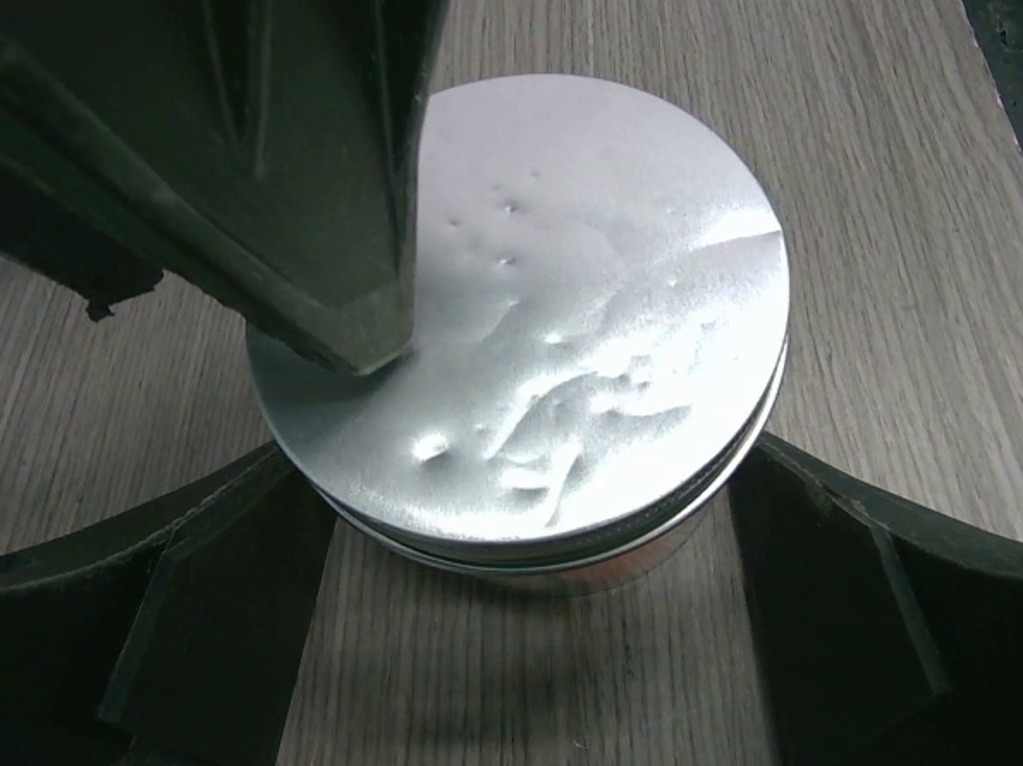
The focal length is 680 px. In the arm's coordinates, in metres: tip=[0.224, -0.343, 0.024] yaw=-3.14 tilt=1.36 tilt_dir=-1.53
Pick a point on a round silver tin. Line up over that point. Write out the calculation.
Round silver tin: at (581, 389)
Going straight down, the gripper lands at: (536, 440)
Gap right in the picture ≈ 0.016 m
Gap up in the picture ≈ -0.015 m, ignoring height (the point only appears above the landing spot because of the viewpoint)
Picture right, in the arm's axes = (cos(yaw), sin(yaw)) = (cos(-3.14), sin(-3.14)) = (-1.000, -0.002)
Picture up, in the arm's axes = (-sin(yaw), cos(yaw)) = (0.002, -1.000)
Move = gap right × picture right + gap up × picture up = 0.016 × (-1.000, -0.002) + (-0.015) × (0.002, -1.000) = (-0.016, 0.015) m
Target = tip + move = (0.224, -0.343) + (-0.016, 0.015) = (0.208, -0.328) m
Distance to move = √((-0.016)² + 0.015²) = 0.022 m
Lined up before the move (within 0.02 m)? 0.022 ≥ 0.02, so no
